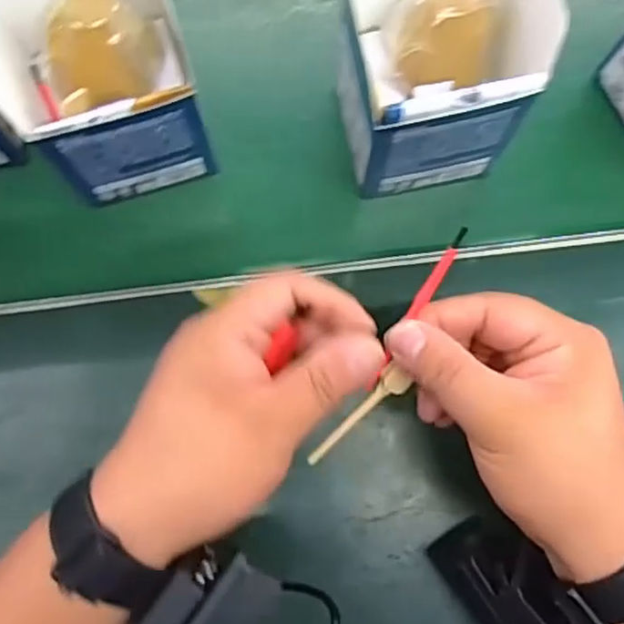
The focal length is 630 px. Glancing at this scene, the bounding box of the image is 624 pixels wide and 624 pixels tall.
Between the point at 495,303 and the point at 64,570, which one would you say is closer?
the point at 64,570

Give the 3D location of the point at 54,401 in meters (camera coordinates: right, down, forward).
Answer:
(-0.159, 0.055, 0.385)

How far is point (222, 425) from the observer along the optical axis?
24.9 centimetres

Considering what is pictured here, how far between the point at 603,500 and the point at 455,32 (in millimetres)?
221

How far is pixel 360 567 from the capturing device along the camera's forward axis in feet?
1.138

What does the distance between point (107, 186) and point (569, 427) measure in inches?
10.73

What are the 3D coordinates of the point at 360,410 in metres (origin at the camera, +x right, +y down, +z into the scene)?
(0.023, 0.046, 0.296)

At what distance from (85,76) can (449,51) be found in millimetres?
185

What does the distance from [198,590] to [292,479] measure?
0.331 feet

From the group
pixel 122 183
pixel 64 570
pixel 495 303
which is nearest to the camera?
pixel 64 570

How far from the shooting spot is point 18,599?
0.258 m

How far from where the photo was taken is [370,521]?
35.3 cm

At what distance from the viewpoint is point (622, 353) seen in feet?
1.193

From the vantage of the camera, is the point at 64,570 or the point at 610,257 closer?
the point at 64,570

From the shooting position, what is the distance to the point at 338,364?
253 mm

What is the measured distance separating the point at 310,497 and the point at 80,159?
0.217 metres

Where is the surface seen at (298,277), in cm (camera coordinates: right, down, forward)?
(-0.6, -1.5, 27.6)

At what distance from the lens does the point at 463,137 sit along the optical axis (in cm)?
32.9

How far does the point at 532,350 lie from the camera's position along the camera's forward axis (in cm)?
26.8

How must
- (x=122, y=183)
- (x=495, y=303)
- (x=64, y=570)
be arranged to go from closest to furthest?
(x=64, y=570)
(x=495, y=303)
(x=122, y=183)

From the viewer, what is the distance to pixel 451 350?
0.862ft

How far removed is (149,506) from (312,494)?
12.4 cm
